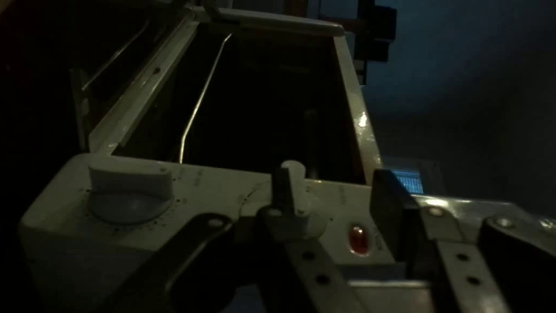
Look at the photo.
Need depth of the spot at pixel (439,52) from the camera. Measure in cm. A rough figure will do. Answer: Roughly 242 cm from the viewpoint.
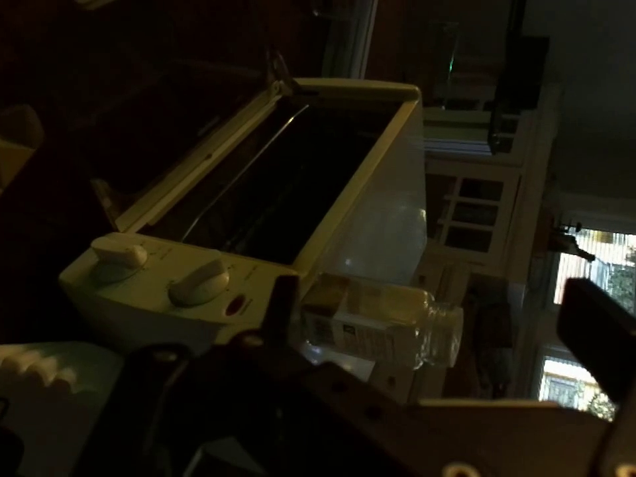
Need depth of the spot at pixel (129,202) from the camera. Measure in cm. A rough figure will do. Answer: Roughly 41 cm from the viewpoint.
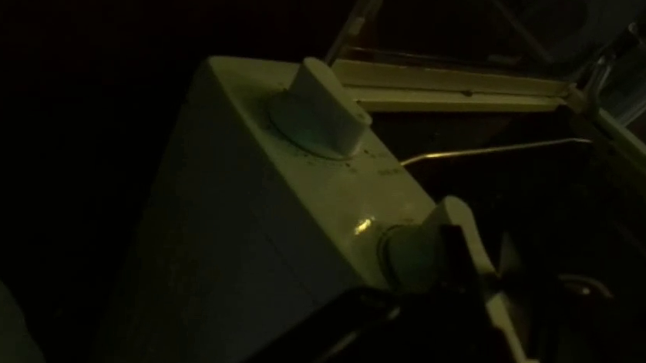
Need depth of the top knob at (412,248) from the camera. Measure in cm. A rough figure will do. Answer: Roughly 17 cm from the viewpoint.
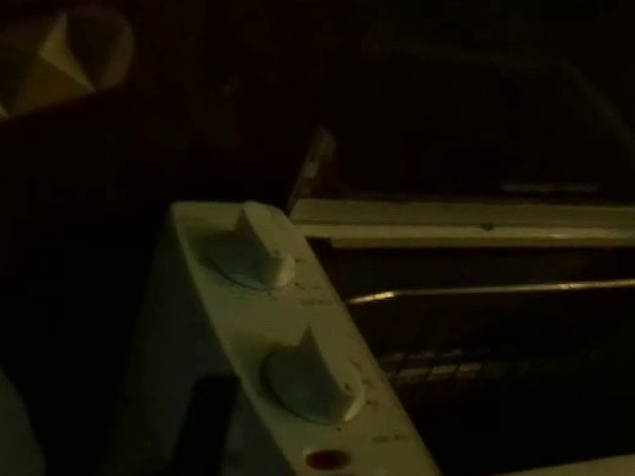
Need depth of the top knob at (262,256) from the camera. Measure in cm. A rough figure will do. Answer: Roughly 39 cm from the viewpoint.
